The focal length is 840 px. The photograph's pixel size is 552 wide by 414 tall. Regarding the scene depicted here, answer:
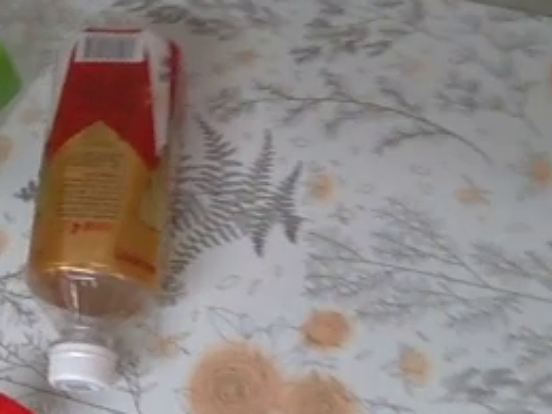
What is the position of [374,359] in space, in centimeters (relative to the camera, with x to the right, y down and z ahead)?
(4.7, 7.5, 41.7)

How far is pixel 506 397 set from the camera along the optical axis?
41.0cm

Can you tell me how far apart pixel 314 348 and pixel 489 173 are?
0.138 m

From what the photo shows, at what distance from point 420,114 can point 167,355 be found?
0.647ft

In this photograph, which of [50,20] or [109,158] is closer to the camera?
[109,158]

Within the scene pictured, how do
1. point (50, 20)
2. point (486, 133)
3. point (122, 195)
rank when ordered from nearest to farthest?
point (122, 195), point (486, 133), point (50, 20)

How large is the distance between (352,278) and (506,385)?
0.293 ft

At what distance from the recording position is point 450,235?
448 millimetres

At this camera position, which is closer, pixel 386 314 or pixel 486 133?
pixel 386 314

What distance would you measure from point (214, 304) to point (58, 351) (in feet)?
0.295

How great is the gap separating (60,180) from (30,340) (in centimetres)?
8.9

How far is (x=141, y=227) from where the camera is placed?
38.5 cm

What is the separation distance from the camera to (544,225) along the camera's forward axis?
17.79 inches

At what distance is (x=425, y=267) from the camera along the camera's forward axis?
0.440m

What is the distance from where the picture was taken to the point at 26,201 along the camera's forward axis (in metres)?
0.453

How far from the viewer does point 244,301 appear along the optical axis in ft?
1.406

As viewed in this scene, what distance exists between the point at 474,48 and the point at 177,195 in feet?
0.641

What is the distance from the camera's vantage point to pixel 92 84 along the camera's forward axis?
1.343 ft

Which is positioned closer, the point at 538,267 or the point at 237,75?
the point at 538,267

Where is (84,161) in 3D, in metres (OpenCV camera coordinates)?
(-0.092, -0.022, 0.391)

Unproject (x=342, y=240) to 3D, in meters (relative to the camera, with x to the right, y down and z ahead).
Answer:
(0.034, 0.018, 0.446)

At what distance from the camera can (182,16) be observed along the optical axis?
0.513 meters

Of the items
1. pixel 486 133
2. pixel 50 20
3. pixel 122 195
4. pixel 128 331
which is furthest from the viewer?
pixel 50 20
